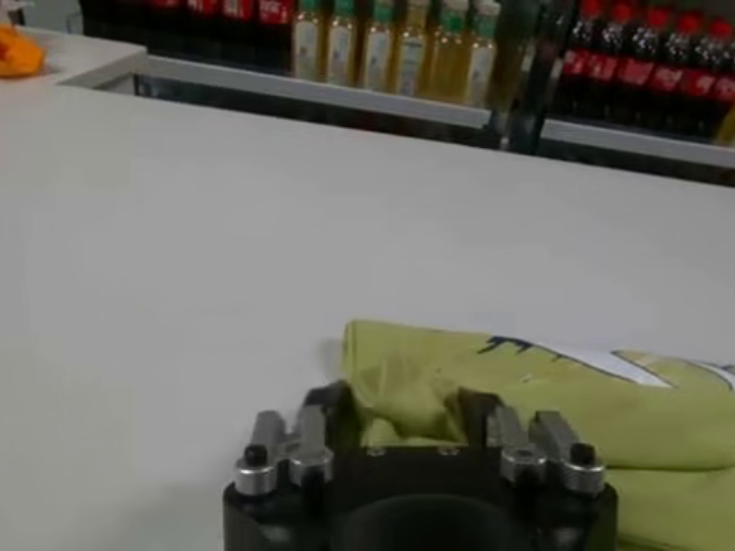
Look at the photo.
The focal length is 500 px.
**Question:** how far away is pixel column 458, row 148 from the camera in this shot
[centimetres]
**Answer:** 57.4

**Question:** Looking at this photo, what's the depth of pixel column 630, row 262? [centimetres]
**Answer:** 40.8

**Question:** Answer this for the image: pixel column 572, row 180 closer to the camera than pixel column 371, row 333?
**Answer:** No.

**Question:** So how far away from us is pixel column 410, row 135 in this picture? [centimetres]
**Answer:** 126.6

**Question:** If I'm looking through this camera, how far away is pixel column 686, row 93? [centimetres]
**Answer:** 105.3

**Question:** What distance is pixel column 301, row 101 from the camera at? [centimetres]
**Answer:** 119.7

